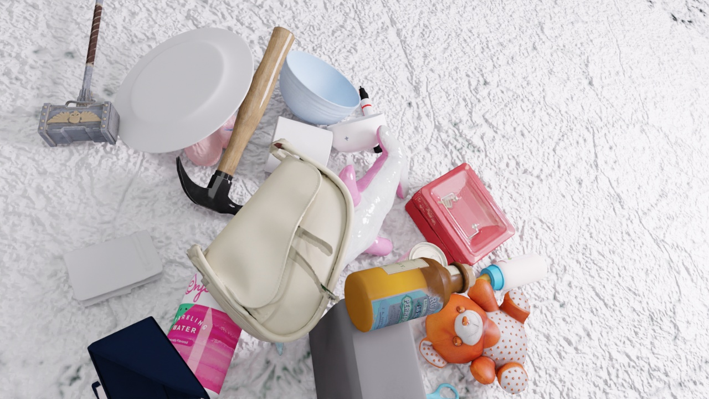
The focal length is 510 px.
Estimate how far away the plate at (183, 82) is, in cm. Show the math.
Opposite edges: (118, 135), (248, 45)
Physical size ≈ 24.3 cm
Size in the image = √((248 - 118)² + (135 - 45)²) = 158 px
Depth = focal length · physical size / size in the image = 510 · 24.3 / 158 = 78.4 cm
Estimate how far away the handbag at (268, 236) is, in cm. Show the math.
Opposite edges: (338, 177), (229, 316)
Physical size ≈ 22.1 cm
Size in the image = √((338 - 229)² + (316 - 177)²) = 177 px
Depth = focal length · physical size / size in the image = 510 · 22.1 / 177 = 63.7 cm
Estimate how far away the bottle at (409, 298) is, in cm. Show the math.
Opposite edges: (346, 306), (474, 274)
Physical size ≈ 15.4 cm
Size in the image = √((474 - 346)² + (306 - 274)²) = 132 px
Depth = focal length · physical size / size in the image = 510 · 15.4 / 132 = 59.5 cm
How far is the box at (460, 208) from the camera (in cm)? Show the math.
Opposite edges: (432, 180), (485, 256)
Physical size ≈ 15.8 cm
Size in the image = √((485 - 432)² + (256 - 180)²) = 93 px
Depth = focal length · physical size / size in the image = 510 · 15.8 / 93 = 86.6 cm
